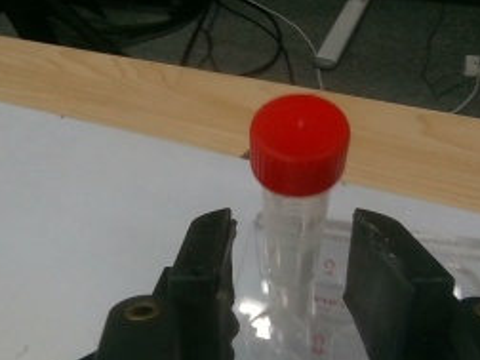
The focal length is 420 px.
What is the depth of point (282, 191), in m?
0.088
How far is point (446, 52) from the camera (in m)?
1.282
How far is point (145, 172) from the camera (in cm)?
25.4
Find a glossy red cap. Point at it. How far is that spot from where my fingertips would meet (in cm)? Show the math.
Where the fingertips would meet: pixel (283, 246), depth ≈ 11.2 cm
Glossy red cap: pixel (300, 124), depth ≈ 8.5 cm
Ahead = object depth - fingertip depth = 8.5 - 11.2 = -2.7 cm
Right of the fingertips ≈ 0.1 cm
Down from the fingertips ≈ -2.6 cm
Straight-line distance = √(ahead² + right² + down²) = √((-2.7)² + 0.1² + (-2.6)²) = 3.7 cm
